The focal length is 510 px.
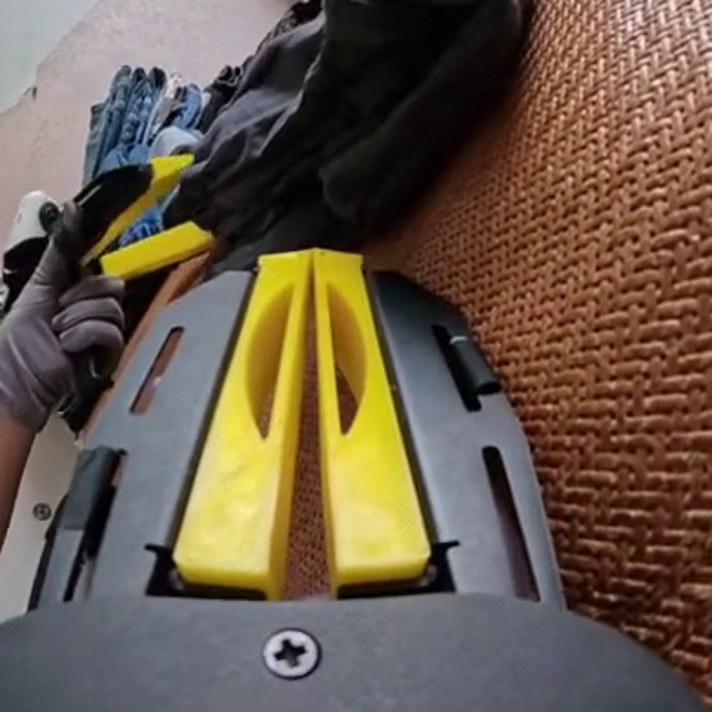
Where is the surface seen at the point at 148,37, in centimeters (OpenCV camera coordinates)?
(-97.3, -145.5, 194.7)

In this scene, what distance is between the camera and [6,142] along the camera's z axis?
163.8 centimetres

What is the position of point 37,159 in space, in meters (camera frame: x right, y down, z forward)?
(-1.293, -0.752, 1.710)

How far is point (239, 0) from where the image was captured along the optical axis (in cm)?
220.0

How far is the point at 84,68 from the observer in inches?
70.73

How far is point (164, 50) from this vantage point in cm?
199.5

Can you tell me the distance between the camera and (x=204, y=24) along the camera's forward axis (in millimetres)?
2102

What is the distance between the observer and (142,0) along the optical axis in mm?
1921

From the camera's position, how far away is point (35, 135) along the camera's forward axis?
1.699 meters

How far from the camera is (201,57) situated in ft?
6.873

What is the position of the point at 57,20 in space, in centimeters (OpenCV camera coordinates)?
(-134.5, -144.6, 170.8)

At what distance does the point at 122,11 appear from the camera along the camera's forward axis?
187.1 cm
